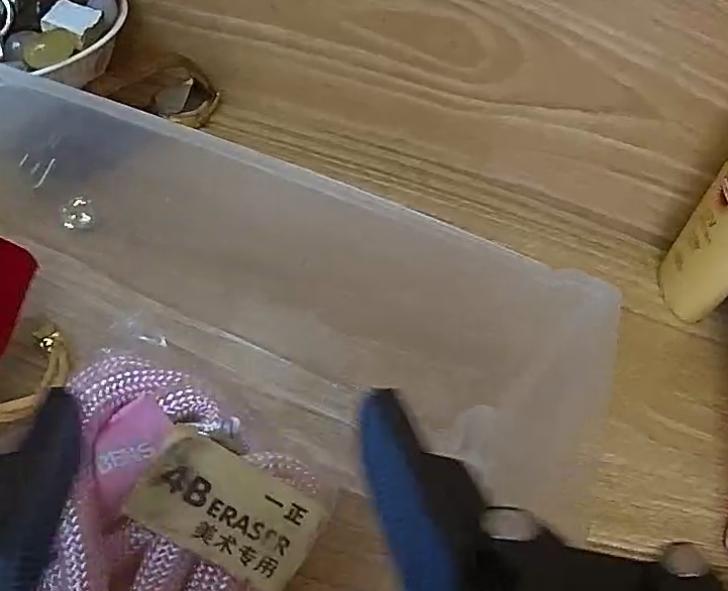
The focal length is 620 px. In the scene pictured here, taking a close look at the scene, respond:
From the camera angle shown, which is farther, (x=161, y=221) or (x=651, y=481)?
(x=651, y=481)

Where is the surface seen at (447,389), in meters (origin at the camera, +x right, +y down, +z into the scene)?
(0.026, 0.028, 0.184)

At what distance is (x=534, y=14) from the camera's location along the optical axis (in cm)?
22.5

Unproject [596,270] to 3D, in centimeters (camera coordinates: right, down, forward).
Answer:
(10.5, -0.9, 26.6)

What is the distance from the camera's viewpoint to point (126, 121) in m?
0.147

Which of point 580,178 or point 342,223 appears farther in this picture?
point 580,178

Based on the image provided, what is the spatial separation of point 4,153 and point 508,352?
0.578 ft

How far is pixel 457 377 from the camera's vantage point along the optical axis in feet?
0.586

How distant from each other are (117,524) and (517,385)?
11.0cm

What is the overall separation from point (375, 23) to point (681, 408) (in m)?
0.201

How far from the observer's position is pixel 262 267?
0.175m

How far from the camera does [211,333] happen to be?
200mm

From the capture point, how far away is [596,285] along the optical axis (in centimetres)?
14.3

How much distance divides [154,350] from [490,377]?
0.103 meters

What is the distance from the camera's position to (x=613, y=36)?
22.3 centimetres

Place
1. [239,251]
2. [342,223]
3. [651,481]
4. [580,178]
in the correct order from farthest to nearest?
1. [580,178]
2. [651,481]
3. [239,251]
4. [342,223]

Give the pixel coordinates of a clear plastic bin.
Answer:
(329, 207)

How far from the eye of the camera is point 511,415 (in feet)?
0.572
